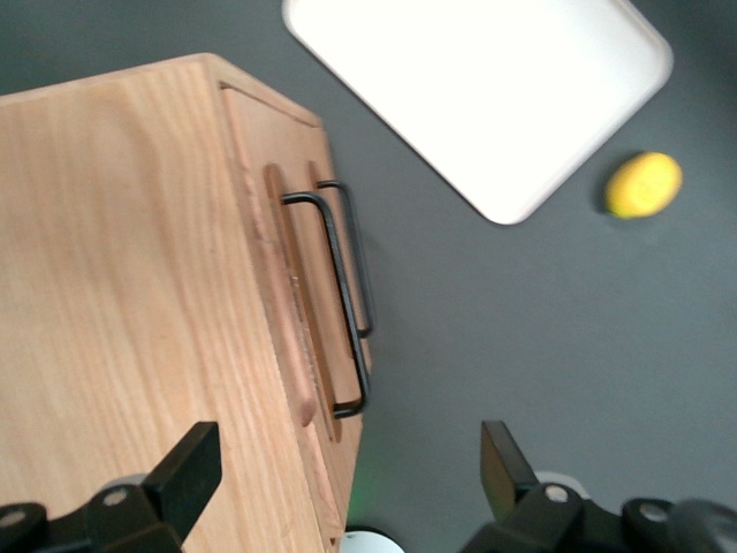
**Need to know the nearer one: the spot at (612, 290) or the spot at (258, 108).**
Of the two, the spot at (612, 290) and the spot at (258, 108), the one nearest the camera is the spot at (258, 108).

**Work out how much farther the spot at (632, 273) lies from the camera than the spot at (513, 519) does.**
Relative to the camera, the spot at (632, 273) is deeper than the spot at (513, 519) by 18.7 inches.

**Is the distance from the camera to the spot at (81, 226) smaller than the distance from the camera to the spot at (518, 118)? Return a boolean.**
true

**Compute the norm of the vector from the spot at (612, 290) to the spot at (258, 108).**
The distance separating the spot at (612, 290) and the spot at (258, 108) is roughly 19.4 inches.

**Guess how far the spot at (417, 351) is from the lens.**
From where the picture was taken, the spot at (417, 351) is about 24.2 inches away.

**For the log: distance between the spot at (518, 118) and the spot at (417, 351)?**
The distance separating the spot at (518, 118) and the spot at (417, 351) is roughly 12.8 inches.

